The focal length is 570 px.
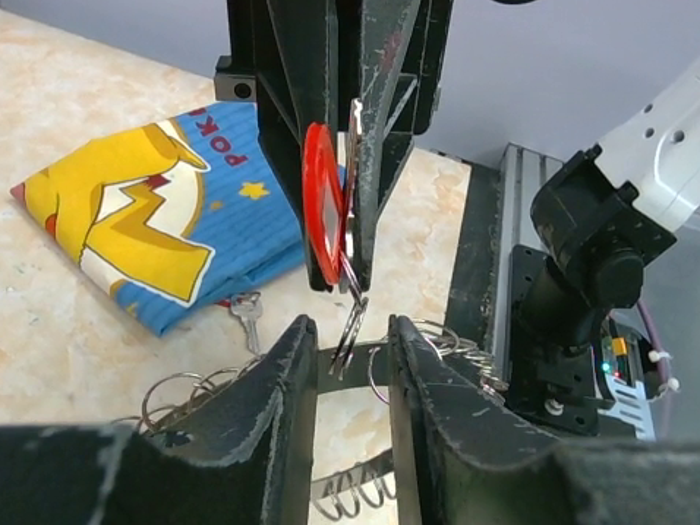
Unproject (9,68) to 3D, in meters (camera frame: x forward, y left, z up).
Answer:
(0.598, 0.361, 0.207)

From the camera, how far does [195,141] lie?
519 millimetres

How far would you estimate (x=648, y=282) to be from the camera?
564 mm

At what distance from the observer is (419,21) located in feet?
0.54

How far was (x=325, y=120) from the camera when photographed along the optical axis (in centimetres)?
13.7

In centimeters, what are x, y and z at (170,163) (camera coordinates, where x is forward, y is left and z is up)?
(49.3, 15.5, 8.6)

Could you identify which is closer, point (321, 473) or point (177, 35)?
point (321, 473)

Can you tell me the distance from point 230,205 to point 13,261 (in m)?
0.17

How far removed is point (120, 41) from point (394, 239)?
1.634 feet

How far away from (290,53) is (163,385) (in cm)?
28.3

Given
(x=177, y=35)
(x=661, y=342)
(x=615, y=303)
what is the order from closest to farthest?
1. (x=615, y=303)
2. (x=661, y=342)
3. (x=177, y=35)

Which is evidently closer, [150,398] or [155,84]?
[150,398]

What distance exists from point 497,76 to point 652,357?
36.4cm

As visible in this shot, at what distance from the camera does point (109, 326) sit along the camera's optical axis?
391 mm

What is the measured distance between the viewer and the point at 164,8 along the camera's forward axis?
715 mm

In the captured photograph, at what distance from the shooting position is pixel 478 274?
540 mm

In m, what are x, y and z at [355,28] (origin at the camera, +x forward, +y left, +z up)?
(0.143, -0.001, 0.059)

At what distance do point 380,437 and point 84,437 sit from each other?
35.9 cm

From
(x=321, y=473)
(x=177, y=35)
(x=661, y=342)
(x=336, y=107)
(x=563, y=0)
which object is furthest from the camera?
(x=177, y=35)

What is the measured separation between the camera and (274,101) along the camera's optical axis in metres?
0.17

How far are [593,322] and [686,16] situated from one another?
379mm

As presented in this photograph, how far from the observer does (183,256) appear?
0.42 meters

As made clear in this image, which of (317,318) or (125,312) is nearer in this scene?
(125,312)
